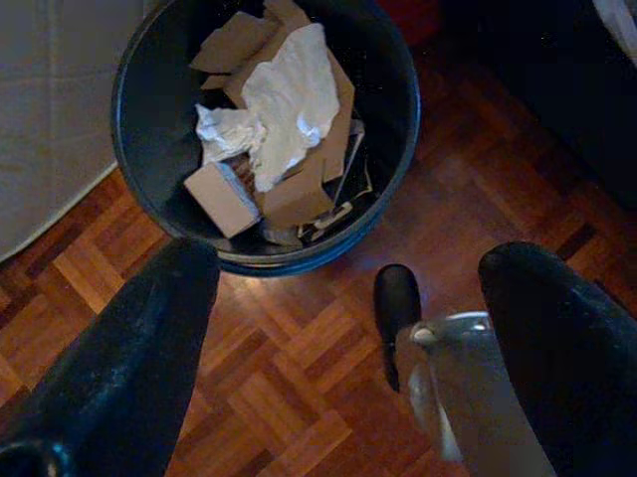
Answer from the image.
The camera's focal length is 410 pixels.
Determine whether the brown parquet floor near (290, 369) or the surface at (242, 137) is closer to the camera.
surface at (242, 137)
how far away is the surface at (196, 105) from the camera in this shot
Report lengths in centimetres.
43.0
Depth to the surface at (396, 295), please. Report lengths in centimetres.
56.7
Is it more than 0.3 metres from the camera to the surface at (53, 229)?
yep
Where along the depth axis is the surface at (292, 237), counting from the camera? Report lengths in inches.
17.1
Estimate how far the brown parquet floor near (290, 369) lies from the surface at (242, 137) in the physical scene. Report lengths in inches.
13.7
